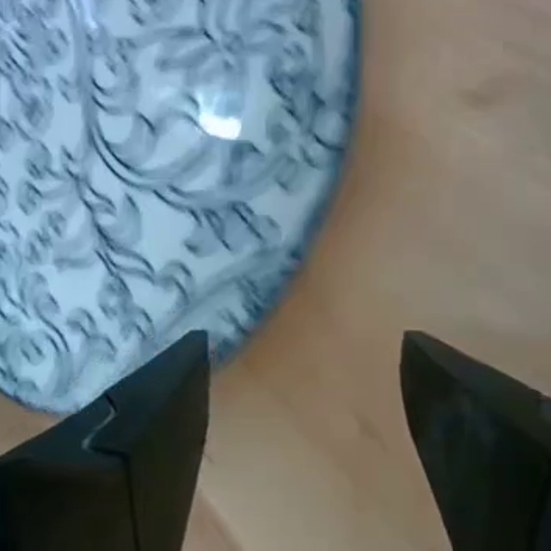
Euclidean distance, fingertips → the silvery-white patterned plate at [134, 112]?
About 10.1cm.
